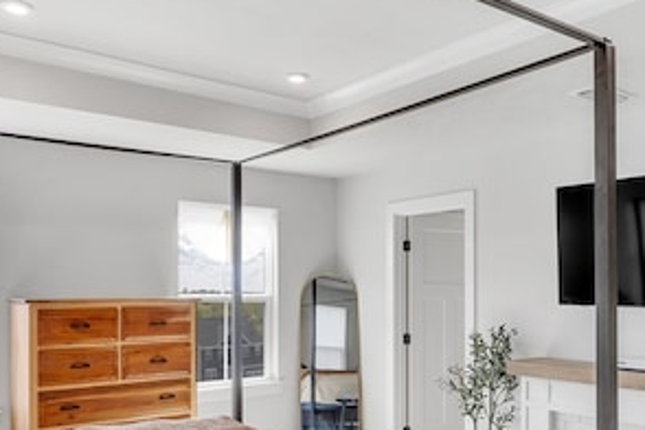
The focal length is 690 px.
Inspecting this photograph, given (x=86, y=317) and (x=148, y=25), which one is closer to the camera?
(x=148, y=25)

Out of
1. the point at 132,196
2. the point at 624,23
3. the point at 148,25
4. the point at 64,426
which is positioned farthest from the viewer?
the point at 132,196

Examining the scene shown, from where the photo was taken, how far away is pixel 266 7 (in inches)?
127

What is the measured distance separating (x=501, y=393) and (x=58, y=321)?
2.82m

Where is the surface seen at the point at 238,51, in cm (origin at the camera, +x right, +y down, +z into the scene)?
(-43, -83, 378)

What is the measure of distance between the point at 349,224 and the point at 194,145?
1723 millimetres

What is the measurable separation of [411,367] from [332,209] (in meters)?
1.56

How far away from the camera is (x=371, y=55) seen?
3.80 m

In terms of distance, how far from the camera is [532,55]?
330 cm

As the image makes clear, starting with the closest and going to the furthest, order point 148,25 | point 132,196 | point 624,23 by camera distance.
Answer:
point 624,23 → point 148,25 → point 132,196

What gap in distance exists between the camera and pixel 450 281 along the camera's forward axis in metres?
5.63

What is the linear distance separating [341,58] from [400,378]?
263 cm

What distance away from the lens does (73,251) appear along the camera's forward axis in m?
4.74

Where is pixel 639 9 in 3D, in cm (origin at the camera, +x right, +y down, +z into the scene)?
(128, -81, 281)

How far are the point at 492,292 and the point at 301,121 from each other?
5.64 feet

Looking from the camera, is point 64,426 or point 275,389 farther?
point 275,389

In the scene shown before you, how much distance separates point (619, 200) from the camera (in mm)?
3688

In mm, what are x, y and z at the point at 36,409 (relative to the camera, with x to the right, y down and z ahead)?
(-1675, 1153, 4093)

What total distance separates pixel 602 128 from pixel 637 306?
2.05 meters

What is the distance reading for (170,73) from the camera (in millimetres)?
4097

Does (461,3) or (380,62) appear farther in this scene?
(380,62)

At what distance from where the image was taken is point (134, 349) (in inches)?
175

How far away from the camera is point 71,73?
3886 mm
